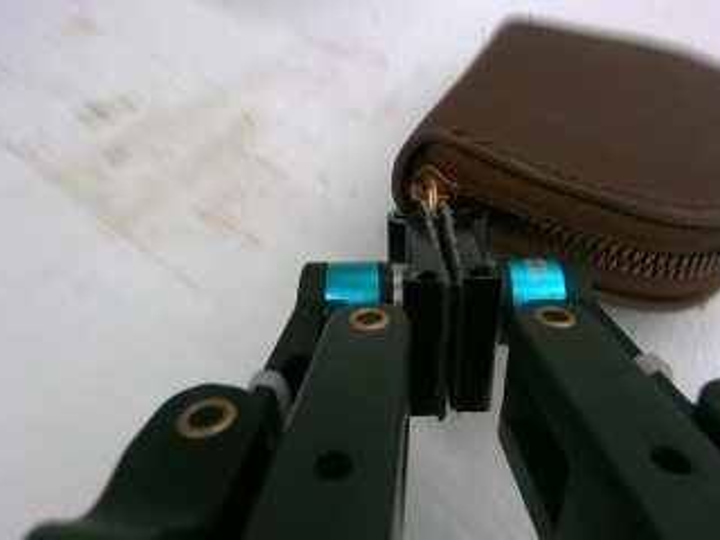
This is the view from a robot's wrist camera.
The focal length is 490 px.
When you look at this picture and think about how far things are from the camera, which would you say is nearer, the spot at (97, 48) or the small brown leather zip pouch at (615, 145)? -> the small brown leather zip pouch at (615, 145)
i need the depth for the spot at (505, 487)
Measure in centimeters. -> 11.0cm
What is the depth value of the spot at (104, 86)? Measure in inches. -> 8.5in
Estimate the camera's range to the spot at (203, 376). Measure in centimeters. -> 13.4cm
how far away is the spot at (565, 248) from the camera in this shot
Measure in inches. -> 4.3in
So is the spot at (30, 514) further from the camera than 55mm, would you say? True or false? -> true
